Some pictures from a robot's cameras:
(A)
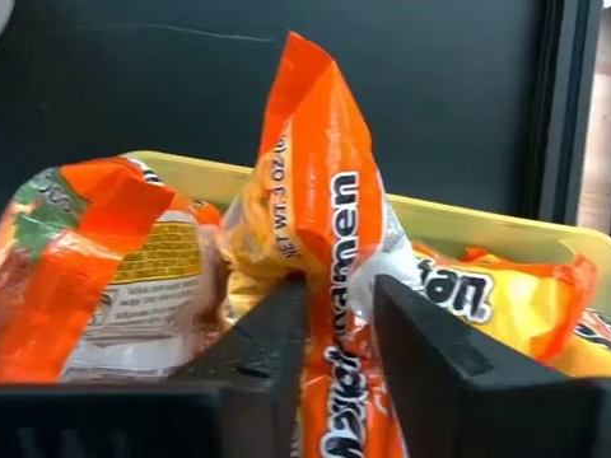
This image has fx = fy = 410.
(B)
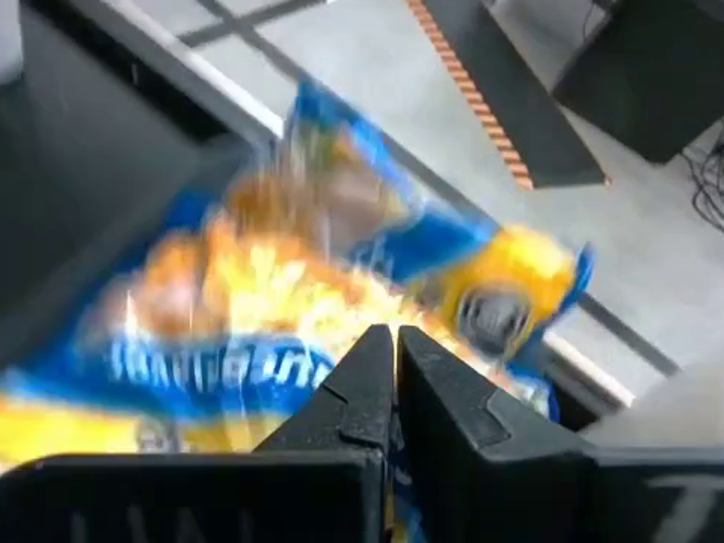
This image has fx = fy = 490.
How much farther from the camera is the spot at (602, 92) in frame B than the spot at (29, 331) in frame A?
197.4 cm
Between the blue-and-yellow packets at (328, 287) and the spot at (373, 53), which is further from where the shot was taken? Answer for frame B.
The spot at (373, 53)
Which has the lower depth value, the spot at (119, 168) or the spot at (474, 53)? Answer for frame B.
The spot at (119, 168)
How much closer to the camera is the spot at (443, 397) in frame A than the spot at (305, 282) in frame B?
8.0 cm
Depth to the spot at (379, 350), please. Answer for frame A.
9.9 cm
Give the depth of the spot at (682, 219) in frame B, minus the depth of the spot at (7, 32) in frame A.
184.1 cm
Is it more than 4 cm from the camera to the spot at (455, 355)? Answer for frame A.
Yes
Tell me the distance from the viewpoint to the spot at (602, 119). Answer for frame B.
213.6 cm
